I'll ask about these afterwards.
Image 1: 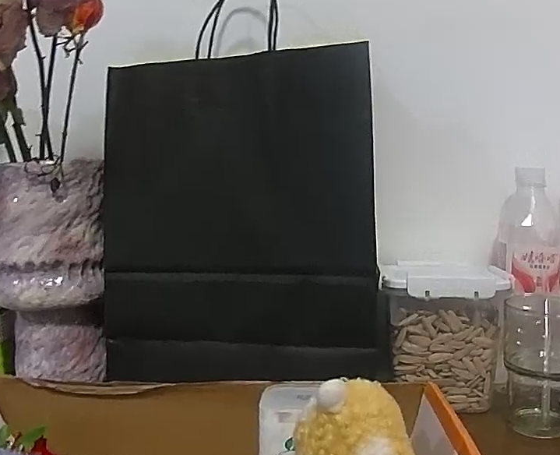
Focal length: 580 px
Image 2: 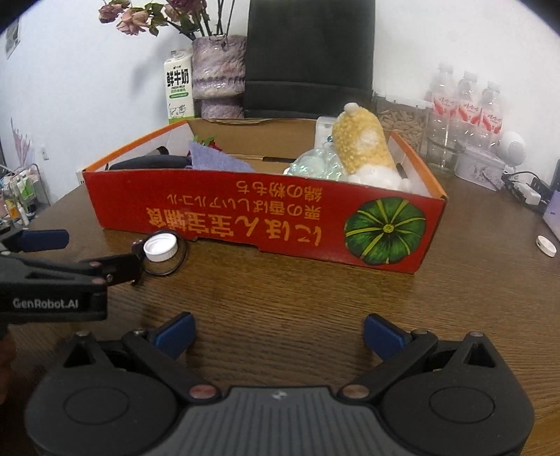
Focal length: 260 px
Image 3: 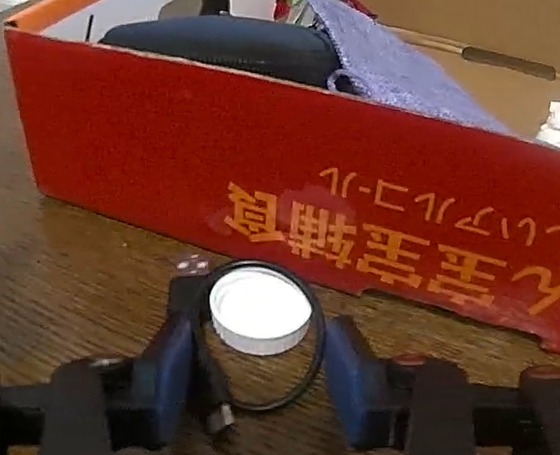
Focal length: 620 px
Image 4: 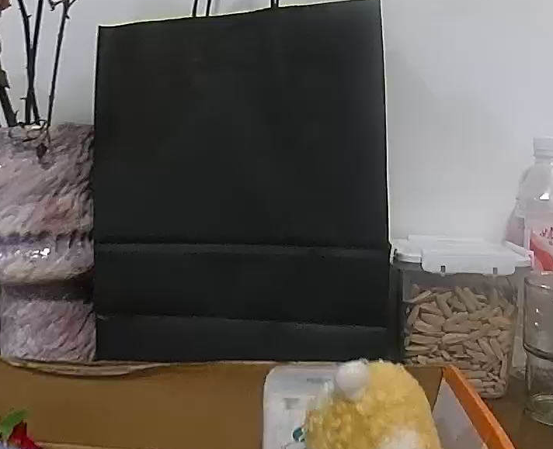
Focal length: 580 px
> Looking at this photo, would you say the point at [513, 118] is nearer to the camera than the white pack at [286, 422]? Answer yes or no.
no
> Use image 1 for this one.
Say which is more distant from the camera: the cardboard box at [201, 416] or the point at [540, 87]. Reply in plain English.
It's the point at [540, 87].
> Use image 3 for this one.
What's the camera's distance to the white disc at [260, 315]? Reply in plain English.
Close to 7.0 inches.
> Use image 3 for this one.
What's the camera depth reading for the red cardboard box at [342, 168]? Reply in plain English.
About 6.5 inches.
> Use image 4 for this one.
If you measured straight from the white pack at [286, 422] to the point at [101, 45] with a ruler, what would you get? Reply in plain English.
Roughly 15.1 inches in a straight line.
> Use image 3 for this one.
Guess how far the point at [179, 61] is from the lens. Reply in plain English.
Maybe 6.5 inches.
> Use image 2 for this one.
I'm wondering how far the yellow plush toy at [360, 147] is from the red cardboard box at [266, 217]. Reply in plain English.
That's roughly 4.7 inches.
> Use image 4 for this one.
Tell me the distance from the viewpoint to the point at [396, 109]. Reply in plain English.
About 22.0 inches.
